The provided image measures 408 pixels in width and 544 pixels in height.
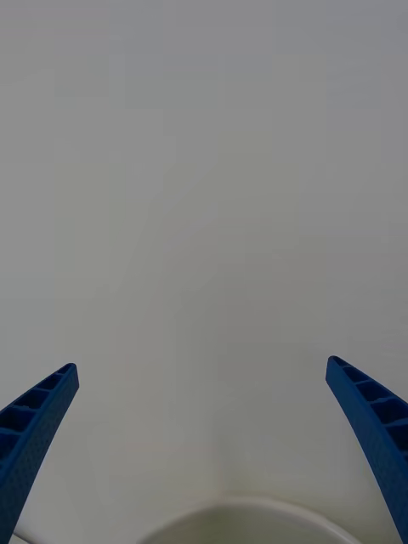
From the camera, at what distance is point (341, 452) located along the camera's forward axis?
213mm

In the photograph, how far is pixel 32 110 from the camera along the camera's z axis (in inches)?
12.27

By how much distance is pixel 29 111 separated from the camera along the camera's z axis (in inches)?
12.36
